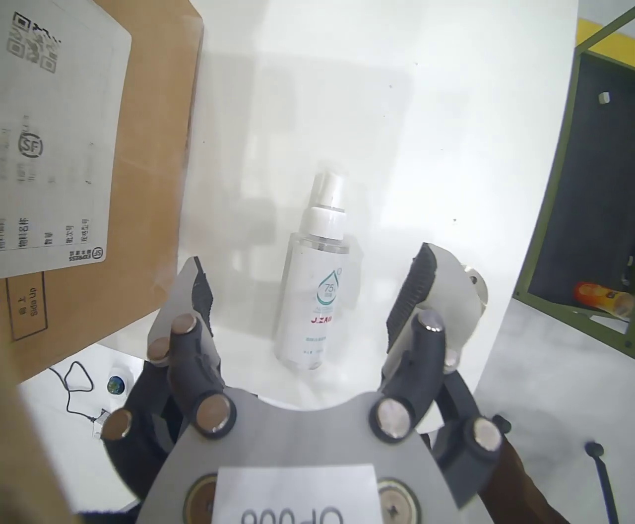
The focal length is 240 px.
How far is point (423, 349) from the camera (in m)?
0.069
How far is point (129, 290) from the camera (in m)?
0.163
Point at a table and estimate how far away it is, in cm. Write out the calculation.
Pixel: (348, 99)
Edge pixels: (185, 190), (537, 210)
Size in pixels = √((537 - 185)² + (210 - 190)²) = 353 px
True size ≈ 27.7 cm
Distance = focal length × true size / size in pixels = 240 × 27.7 / 353 = 18.8 cm
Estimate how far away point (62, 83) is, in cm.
9.5
